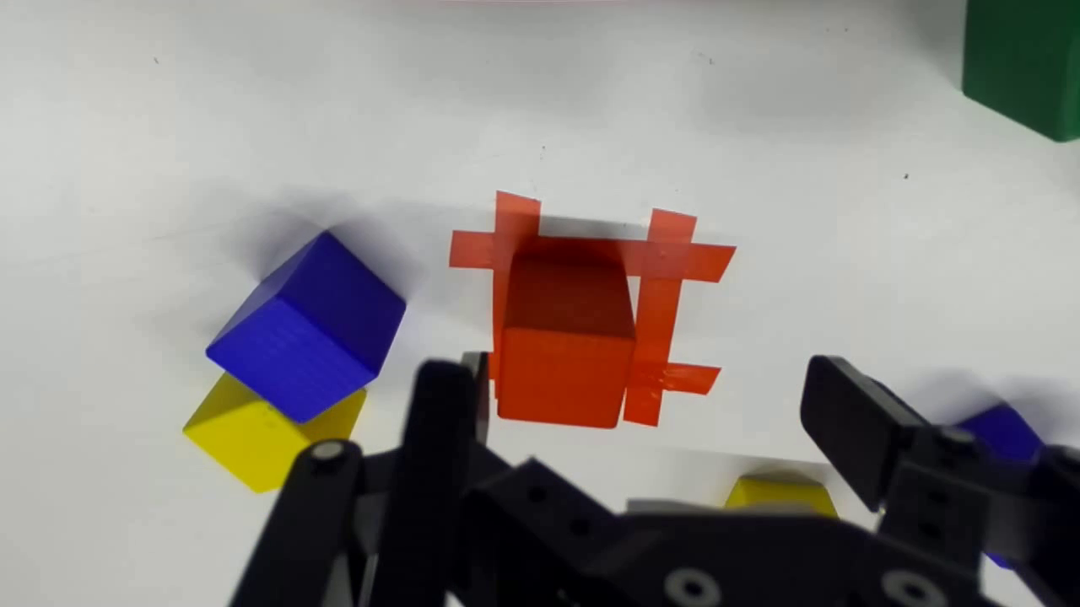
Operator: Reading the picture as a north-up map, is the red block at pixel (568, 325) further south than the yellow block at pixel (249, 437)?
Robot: No.
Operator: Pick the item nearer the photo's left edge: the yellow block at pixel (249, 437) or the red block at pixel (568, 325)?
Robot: The yellow block.
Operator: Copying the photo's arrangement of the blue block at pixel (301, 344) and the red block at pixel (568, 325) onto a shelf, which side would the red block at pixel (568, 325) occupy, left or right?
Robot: Right.
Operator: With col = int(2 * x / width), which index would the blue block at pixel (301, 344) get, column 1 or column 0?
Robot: Column 0.
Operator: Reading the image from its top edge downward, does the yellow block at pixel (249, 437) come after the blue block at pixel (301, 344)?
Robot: Yes.
